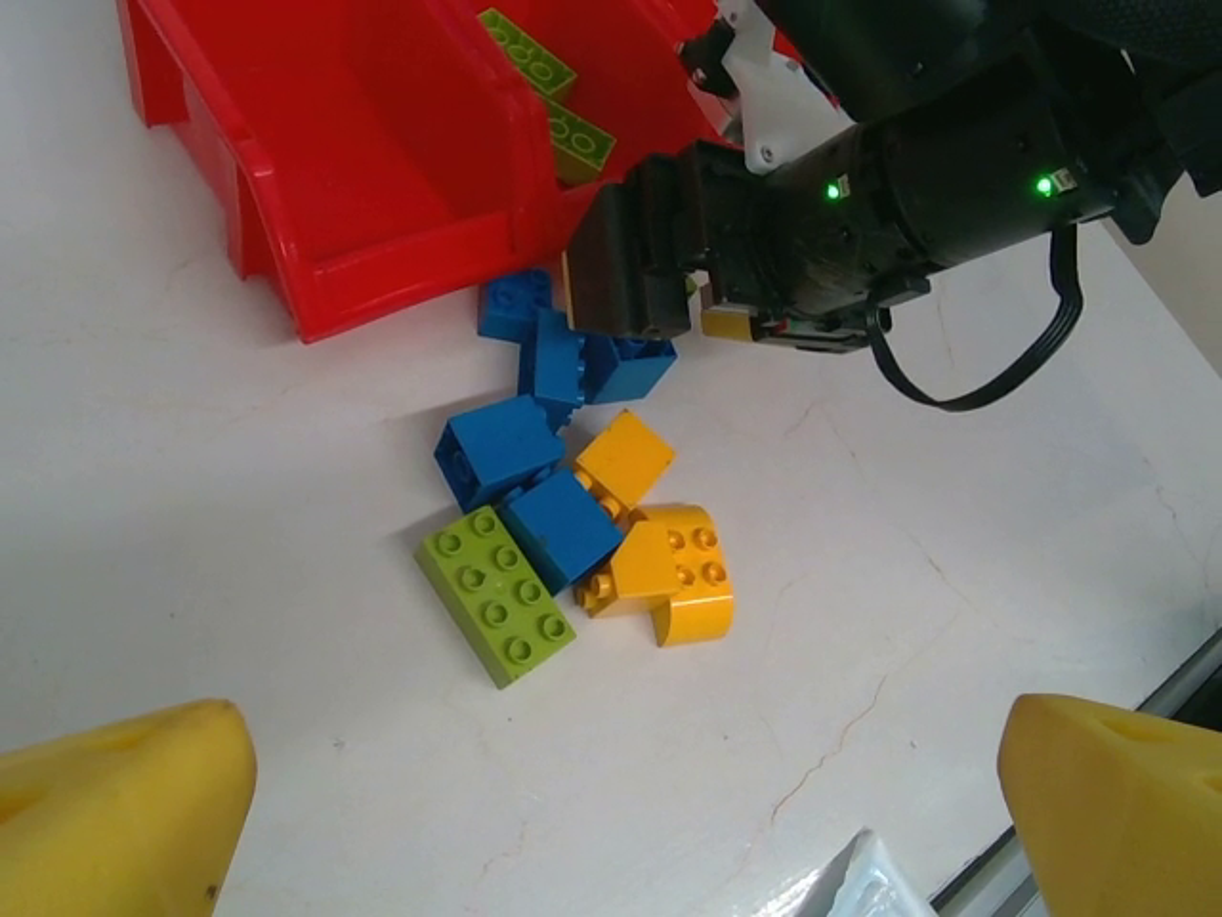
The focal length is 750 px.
[request] How wide should I open the fingers to get around the blue brick at (493, 447)? In inches, please.
[reply] 1.4
[request] Identify whichever of the green brick at (503, 610) and the red tray lies farther from the camera.
[reply] red tray
[request] The green brick at (503, 610) — how wide is it in reality? In inches, please.
[reply] 1.4
[request] Out of the green lego at (583, 148) and the blue brick at (493, 447), which is closer in?
[reply] blue brick
[request] How far apart, point to point, are the green lego at (583, 148) and the blue brick at (493, 447)? In inches, please.
[reply] 8.0
[request] How much is the distance from the red tray at (367, 134) to the green brick at (503, 610)? In inches, please.
[reply] 10.1
[request] Sanity check: how long is the green brick at (503, 610) really? In inches, please.
[reply] 2.4
